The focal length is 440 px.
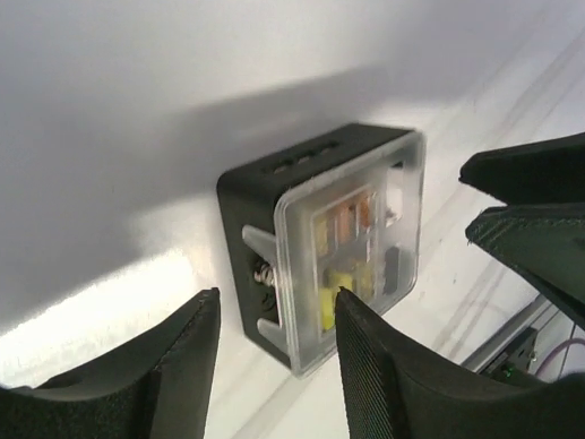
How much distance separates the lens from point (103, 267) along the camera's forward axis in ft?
0.491

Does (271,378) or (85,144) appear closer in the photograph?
(85,144)

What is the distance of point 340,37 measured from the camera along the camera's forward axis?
0.197m

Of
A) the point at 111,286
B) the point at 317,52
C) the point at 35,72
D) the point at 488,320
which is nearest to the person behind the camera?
the point at 35,72

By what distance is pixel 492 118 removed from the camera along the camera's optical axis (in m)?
0.317

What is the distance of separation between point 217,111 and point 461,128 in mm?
186

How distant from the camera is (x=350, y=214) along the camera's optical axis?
177mm

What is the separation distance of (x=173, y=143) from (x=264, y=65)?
48mm

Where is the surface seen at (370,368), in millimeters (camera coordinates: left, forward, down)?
(-17, 95, 32)

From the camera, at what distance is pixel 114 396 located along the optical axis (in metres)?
0.059

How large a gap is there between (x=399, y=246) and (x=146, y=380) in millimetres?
155

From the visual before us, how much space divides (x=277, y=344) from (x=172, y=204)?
0.070 metres

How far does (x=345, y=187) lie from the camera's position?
171mm

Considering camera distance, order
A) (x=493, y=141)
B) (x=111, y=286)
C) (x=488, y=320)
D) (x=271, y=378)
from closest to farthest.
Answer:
(x=111, y=286) < (x=271, y=378) < (x=493, y=141) < (x=488, y=320)

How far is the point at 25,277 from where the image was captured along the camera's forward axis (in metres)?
0.133

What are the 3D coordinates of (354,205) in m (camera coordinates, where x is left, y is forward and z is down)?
(-0.025, 0.178, -0.005)

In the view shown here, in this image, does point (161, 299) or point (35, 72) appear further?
point (161, 299)

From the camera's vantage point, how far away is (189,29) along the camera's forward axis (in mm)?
149

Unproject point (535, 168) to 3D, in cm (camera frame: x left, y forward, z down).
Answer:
(-10.4, 19.3, -2.2)

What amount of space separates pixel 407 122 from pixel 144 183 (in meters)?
0.156

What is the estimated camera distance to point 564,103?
0.405 metres

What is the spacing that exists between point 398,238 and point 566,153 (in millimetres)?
76

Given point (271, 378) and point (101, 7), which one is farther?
point (271, 378)
